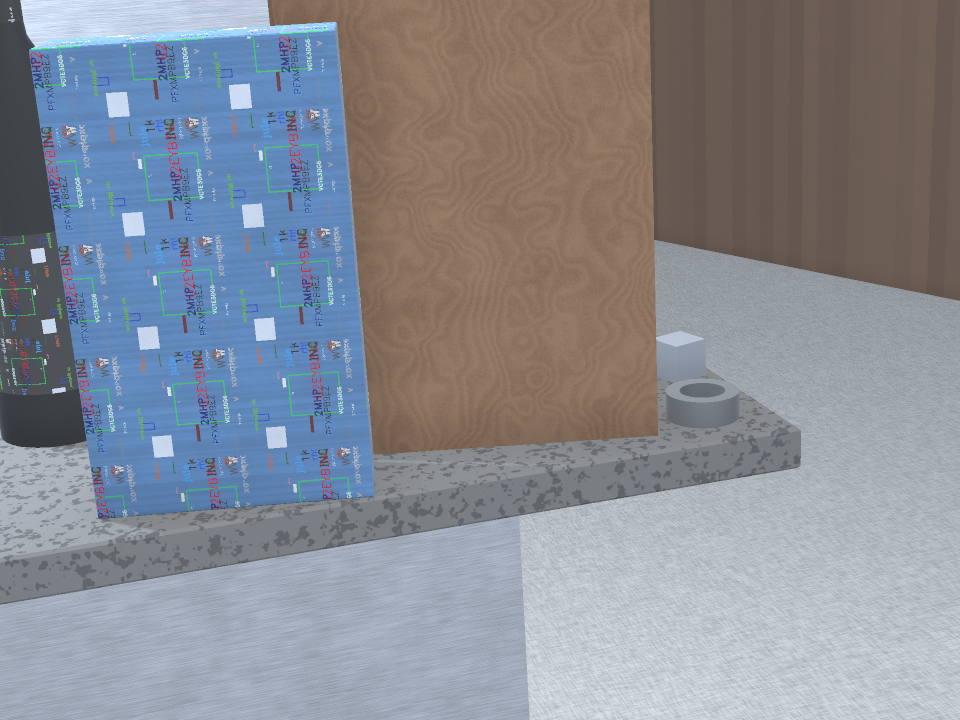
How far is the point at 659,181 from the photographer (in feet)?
18.243

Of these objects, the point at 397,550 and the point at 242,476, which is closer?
the point at 242,476

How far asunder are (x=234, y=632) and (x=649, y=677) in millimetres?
1018

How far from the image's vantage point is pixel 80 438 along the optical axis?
3.405ft

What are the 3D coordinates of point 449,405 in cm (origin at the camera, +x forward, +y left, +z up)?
(97.4, 2.1, -3.1)

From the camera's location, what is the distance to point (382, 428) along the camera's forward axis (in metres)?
0.977

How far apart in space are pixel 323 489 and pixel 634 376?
22.5 centimetres

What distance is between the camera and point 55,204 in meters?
0.841

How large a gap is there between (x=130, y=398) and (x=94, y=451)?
0.042m

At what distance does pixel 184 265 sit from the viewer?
85.8 centimetres

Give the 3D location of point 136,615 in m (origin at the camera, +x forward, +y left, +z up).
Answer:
(1.657, 0.395, -0.294)

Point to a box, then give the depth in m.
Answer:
[209, 265], 0.859 m

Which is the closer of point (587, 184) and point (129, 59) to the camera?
point (129, 59)

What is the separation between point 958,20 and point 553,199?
12.581 feet

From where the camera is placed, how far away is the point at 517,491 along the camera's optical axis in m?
0.937

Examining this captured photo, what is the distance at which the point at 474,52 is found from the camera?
0.904 meters

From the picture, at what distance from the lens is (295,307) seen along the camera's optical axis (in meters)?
0.871

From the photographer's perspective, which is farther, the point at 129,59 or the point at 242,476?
the point at 242,476
